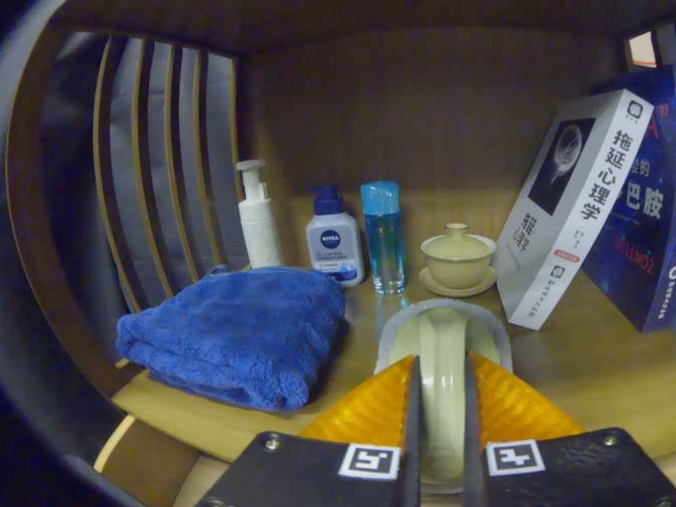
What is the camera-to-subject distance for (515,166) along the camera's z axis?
1.157ft

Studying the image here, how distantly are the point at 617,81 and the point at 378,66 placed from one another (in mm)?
286

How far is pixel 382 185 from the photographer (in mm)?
331

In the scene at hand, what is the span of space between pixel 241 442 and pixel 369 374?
126 mm

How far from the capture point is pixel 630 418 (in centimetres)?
12.7

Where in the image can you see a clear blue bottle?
(383, 237)

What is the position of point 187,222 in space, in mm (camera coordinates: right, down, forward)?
(-179, -36, 357)

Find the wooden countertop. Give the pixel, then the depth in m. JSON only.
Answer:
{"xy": [648, 381], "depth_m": 0.147}

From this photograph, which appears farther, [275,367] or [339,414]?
[275,367]

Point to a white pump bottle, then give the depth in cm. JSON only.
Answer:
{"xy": [258, 219], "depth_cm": 40.3}

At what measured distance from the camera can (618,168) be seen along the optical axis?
6.93 inches

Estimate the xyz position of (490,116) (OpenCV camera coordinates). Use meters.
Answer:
(0.176, -0.193, 0.340)

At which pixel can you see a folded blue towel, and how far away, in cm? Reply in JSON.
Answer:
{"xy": [233, 335], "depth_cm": 22.9}

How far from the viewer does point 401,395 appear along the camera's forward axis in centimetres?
10.9

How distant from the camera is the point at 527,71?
0.977 feet

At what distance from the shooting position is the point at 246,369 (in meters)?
0.20

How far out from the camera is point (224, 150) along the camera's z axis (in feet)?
1.37

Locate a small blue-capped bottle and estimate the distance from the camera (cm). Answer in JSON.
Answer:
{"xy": [334, 241], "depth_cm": 38.8}

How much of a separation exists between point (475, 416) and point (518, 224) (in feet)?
0.98

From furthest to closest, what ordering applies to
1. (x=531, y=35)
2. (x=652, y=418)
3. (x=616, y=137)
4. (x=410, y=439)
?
(x=531, y=35), (x=616, y=137), (x=652, y=418), (x=410, y=439)

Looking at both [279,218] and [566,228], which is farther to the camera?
[279,218]

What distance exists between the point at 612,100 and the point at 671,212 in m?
0.12

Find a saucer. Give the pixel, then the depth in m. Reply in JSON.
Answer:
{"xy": [458, 290], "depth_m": 0.328}
